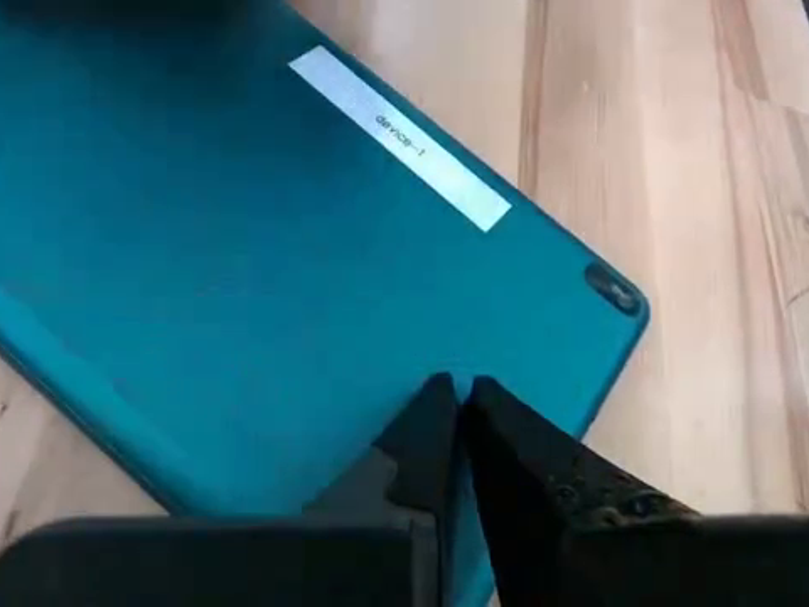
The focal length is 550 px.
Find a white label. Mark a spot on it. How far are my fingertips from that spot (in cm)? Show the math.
Where the fingertips would meet: pixel (464, 404), depth: about 11.0 cm
White label: pixel (401, 135), depth: about 14.0 cm
Ahead = object depth - fingertip depth = 14.0 - 11.0 = 3.0 cm
Right of the fingertips: about -1.3 cm
Down from the fingertips: about -6.4 cm
Straight-line distance = sqrt(ahead^2 + right^2 + down^2) = sqrt(3.0^2 + (-1.3)^2 + (-6.4)^2) = 7.2 cm
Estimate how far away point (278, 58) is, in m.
0.137
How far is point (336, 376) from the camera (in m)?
0.112
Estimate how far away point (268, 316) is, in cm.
11.4
